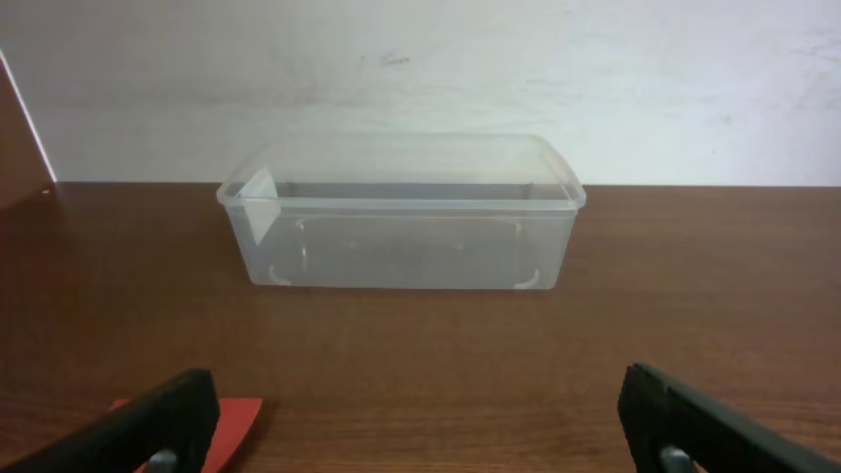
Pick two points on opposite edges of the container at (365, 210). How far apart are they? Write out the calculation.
Physical size ≈ 29.0 cm
Edges: (227, 211), (577, 211)
Apparent size = 577 - 227 = 350 px
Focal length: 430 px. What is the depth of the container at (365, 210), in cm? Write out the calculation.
Distance from the camera = focal length · physical size / apparent size = 430 · 29.0 / 350 = 35.6 cm
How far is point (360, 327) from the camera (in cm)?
36.5
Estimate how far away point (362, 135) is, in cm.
60.0
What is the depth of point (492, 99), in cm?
57.2
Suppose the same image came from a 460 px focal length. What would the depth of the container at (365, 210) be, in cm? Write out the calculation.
Distance from the camera = focal length · physical size / apparent size = 460 · 29.0 / 350 = 38.1 cm
